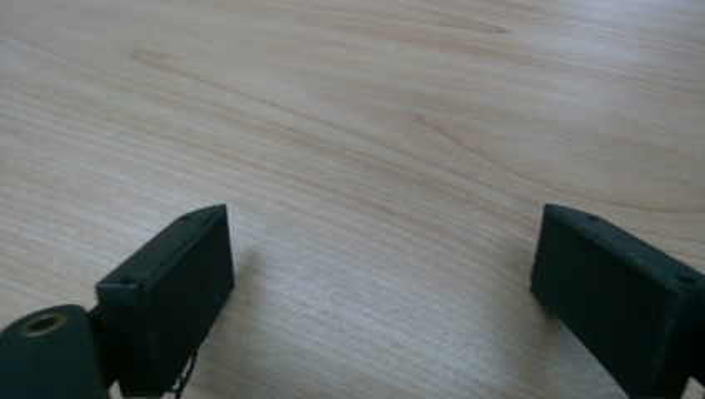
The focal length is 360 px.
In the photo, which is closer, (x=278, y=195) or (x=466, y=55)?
(x=278, y=195)

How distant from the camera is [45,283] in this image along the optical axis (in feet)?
0.327

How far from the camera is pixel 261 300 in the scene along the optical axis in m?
0.098

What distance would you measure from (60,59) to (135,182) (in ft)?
0.239

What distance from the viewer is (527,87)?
0.439ft

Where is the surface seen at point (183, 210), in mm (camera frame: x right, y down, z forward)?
(-51, 3, 110)

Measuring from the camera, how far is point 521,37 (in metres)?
0.147

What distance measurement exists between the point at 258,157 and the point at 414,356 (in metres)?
0.077

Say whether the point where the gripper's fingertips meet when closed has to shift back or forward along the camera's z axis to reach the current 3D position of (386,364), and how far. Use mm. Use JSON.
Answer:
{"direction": "back", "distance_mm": 22}

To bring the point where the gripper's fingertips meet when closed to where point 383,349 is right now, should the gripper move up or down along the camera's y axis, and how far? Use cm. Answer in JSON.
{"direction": "down", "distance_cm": 3.2}

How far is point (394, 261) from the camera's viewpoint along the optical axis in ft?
0.336

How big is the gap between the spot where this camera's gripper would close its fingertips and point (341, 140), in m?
0.031

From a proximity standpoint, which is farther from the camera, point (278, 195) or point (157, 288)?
point (278, 195)

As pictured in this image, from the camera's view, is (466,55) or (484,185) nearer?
(484,185)

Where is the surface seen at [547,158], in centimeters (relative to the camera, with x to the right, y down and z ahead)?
(6.5, -1.3, 11.9)

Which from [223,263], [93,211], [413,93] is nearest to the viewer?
[223,263]

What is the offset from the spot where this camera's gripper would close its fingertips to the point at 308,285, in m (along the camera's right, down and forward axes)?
(-0.021, 0.017, -0.013)

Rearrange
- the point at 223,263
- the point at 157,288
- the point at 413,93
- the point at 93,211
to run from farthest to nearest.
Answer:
the point at 413,93 > the point at 93,211 > the point at 223,263 > the point at 157,288

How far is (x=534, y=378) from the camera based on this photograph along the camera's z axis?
8.8 centimetres

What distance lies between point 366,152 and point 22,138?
0.118m

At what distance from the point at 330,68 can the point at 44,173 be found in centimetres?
10.3

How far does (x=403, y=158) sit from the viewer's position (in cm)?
11.9

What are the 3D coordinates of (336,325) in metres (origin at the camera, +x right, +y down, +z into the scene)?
(-0.004, 0.033, 0.094)

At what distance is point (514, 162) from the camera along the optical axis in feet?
0.388

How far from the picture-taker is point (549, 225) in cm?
7.9

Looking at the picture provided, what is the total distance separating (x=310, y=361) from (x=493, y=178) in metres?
0.077

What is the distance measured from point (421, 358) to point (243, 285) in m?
0.051
